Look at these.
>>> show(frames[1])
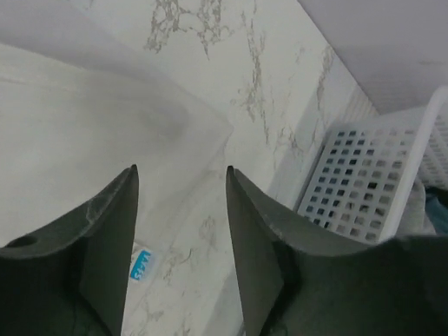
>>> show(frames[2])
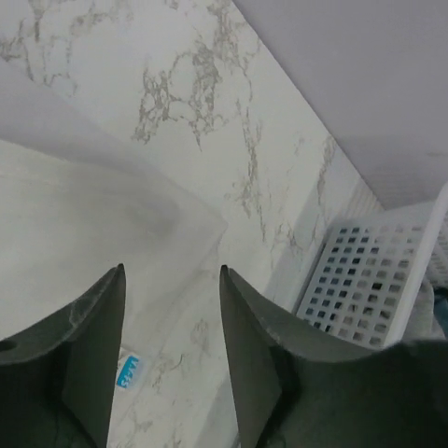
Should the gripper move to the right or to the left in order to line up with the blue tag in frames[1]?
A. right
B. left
B
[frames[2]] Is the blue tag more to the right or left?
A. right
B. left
B
